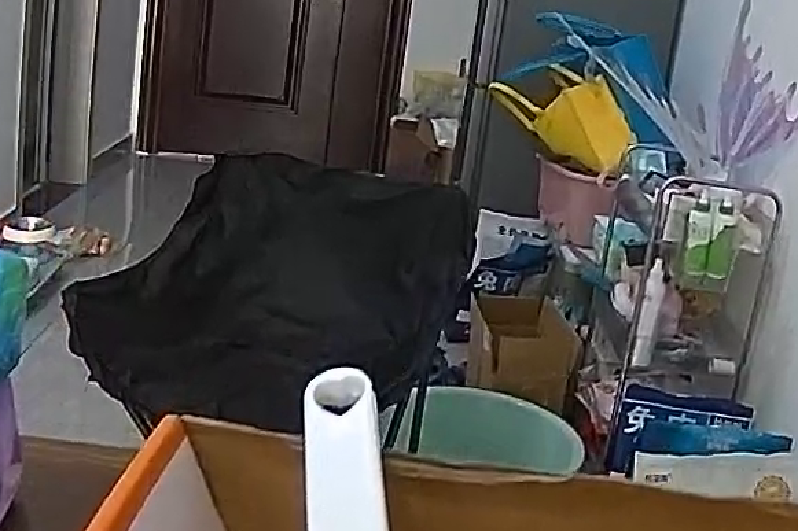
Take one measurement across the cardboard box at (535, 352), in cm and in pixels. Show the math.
Real size ≈ 22.3 cm
Edge pixels: (474, 334), (574, 364)
Size in pixels = sqrt((574 - 474)^2 + (364 - 334)^2) = 104 px
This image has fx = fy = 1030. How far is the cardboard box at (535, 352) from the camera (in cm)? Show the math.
Distance = focal length * real size / size in pixels = 1030 * 22.3 / 104 = 220.9 cm
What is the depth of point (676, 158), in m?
2.147
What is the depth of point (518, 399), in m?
2.035
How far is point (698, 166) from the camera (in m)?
2.103
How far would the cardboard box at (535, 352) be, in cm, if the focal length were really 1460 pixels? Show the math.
Distance = focal length * real size / size in pixels = 1460 * 22.3 / 104 = 313.1 cm
